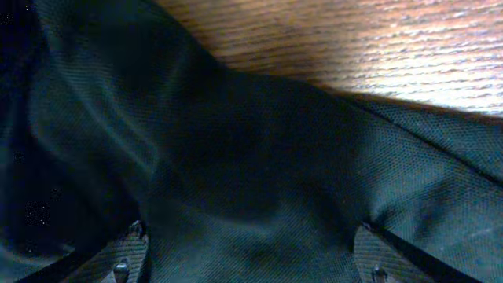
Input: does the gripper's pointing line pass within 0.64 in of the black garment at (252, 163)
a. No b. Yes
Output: a
